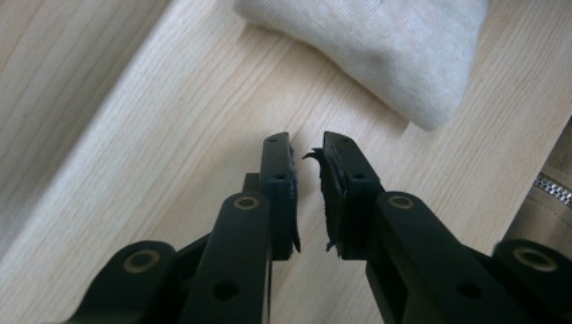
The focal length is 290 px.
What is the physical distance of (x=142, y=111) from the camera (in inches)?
4.17

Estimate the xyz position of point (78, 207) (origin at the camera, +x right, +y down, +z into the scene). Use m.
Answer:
(-0.074, 0.016, 0.103)

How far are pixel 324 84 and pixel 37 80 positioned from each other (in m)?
0.102

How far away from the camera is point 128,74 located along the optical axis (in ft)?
0.343

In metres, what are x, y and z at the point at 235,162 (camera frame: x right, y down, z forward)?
(-0.020, 0.000, 0.113)

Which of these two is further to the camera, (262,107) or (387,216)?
(262,107)

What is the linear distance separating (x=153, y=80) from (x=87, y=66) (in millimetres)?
22

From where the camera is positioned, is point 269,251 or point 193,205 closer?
point 269,251

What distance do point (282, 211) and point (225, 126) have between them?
0.159 ft

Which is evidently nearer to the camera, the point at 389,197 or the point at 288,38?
the point at 389,197

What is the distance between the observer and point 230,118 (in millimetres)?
112

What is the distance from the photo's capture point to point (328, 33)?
0.090 meters

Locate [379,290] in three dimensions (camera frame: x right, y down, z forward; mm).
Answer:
(23, 32, 73)

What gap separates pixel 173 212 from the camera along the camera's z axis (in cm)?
11.0

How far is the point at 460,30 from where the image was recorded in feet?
0.324

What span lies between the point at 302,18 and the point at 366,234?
2.61 inches

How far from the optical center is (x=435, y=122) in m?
0.109

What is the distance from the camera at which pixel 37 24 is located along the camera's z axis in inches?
3.87

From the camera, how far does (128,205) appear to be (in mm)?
106

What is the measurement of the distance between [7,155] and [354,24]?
122mm

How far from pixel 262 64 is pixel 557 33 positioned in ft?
0.468
